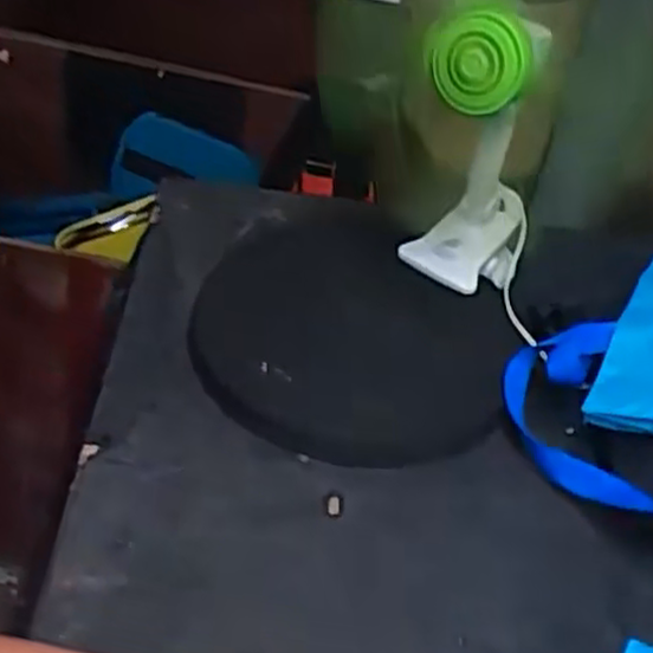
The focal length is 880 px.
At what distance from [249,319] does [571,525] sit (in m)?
0.31

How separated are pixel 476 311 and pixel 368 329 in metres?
0.11

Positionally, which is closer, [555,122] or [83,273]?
[83,273]

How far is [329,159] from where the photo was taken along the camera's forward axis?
4.820 feet

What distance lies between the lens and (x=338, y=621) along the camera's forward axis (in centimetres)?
56.6

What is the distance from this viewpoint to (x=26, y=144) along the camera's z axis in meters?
1.59

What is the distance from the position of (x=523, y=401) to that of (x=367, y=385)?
13.4cm

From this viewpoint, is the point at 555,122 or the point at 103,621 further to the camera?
the point at 555,122

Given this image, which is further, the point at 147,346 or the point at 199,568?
the point at 147,346

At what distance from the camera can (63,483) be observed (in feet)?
4.06

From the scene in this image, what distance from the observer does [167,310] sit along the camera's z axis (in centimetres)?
77.5

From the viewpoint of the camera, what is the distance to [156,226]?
0.84 metres

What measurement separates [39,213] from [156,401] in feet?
3.48

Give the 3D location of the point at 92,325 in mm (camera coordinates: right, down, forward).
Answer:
(-285, -1, 1085)

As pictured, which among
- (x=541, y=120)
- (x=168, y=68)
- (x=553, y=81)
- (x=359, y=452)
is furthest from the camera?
(x=168, y=68)

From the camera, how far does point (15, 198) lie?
5.379ft

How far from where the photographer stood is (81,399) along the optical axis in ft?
3.77

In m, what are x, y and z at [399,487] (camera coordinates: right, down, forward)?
(0.054, 0.120, 0.650)

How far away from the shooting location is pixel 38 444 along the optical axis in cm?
121.8

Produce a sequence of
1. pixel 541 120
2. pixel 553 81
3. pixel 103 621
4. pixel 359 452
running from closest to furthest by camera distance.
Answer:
pixel 103 621 → pixel 359 452 → pixel 553 81 → pixel 541 120

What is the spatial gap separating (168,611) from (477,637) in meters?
0.20

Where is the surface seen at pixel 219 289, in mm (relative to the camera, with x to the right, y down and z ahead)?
(-96, -33, 791)

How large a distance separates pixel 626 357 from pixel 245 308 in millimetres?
321
